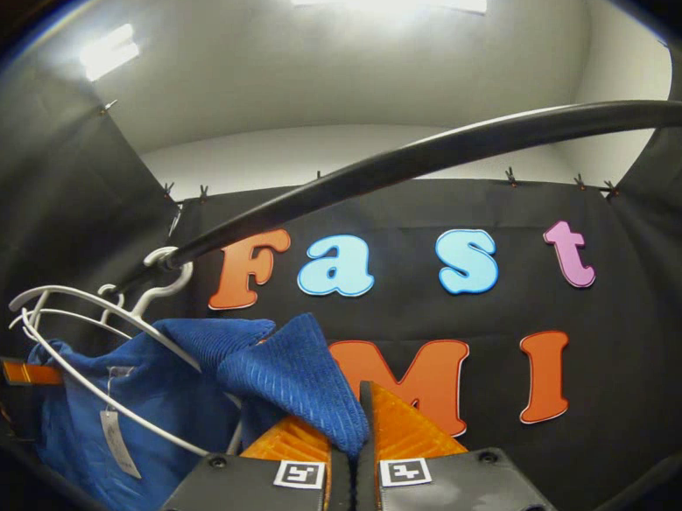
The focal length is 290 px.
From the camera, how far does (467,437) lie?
1.738ft

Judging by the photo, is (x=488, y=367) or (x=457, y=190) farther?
(x=457, y=190)

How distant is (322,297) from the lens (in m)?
0.842

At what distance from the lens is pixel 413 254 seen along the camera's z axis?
2.864 feet

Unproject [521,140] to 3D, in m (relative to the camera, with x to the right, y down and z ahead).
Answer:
(0.087, -0.064, 0.105)

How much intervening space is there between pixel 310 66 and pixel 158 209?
4.947 ft

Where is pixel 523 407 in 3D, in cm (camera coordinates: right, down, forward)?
(49.3, 46.4, 53.1)

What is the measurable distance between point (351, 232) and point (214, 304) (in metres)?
0.556

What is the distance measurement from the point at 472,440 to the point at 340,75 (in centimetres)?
235.5

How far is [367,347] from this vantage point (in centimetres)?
72.2

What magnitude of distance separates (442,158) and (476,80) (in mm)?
2167

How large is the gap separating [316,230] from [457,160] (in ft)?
2.931

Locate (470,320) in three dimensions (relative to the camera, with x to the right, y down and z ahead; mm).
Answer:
(364, 207, 710)

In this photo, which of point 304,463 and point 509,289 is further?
point 509,289

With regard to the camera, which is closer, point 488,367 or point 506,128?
point 506,128

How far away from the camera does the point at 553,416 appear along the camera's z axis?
480 mm

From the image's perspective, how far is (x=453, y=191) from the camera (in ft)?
3.328

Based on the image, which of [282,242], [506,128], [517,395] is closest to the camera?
[506,128]

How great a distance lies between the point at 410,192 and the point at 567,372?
2.983 ft

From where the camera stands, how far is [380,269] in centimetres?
86.4

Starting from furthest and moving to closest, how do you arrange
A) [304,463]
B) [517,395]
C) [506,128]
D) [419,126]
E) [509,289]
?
[419,126] > [509,289] > [517,395] > [506,128] > [304,463]

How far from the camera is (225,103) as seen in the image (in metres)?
1.875

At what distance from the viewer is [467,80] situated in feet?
4.961
